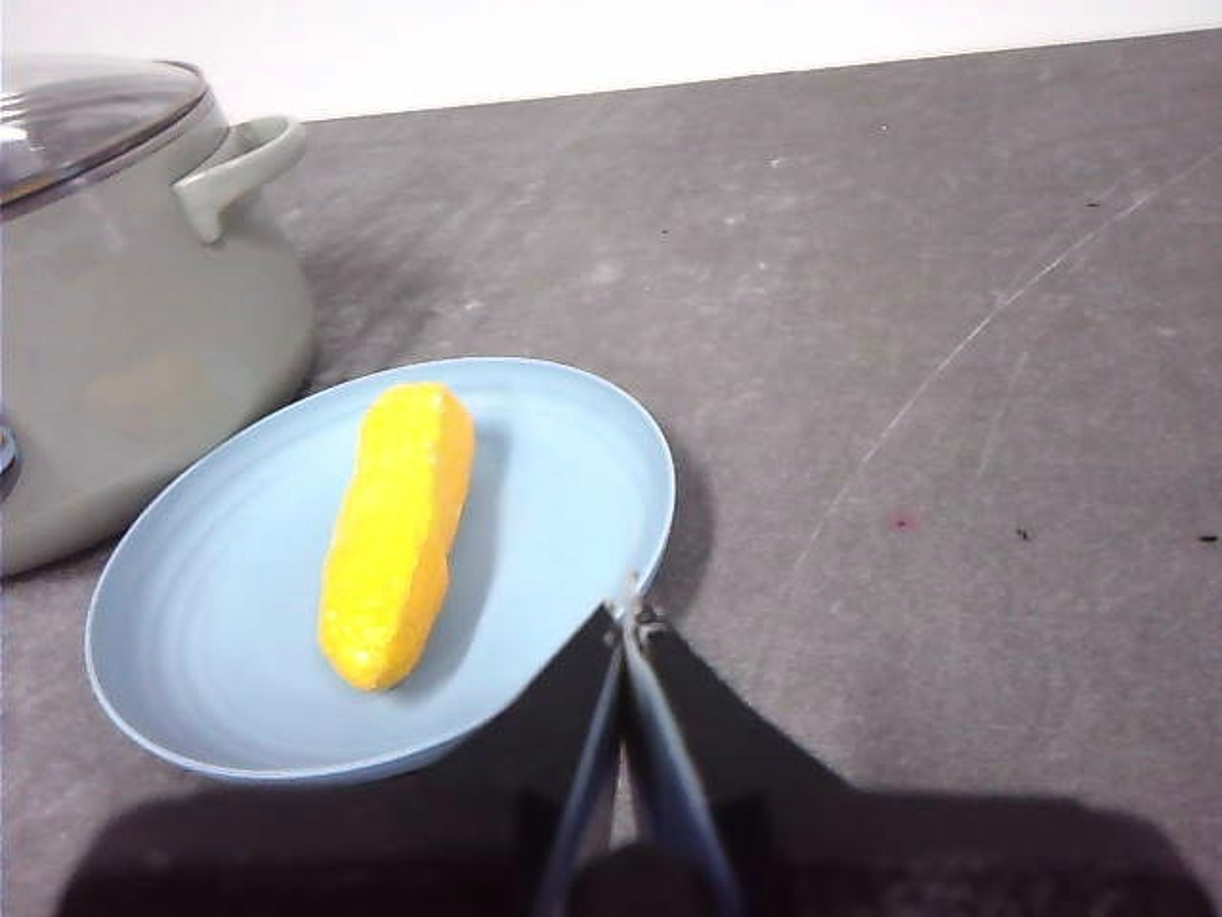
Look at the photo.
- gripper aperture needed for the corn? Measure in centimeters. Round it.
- Just about 4 centimeters.
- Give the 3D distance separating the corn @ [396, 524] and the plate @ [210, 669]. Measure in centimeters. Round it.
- I get 8 centimeters.
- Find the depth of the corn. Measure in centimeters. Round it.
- It's 28 centimeters away.
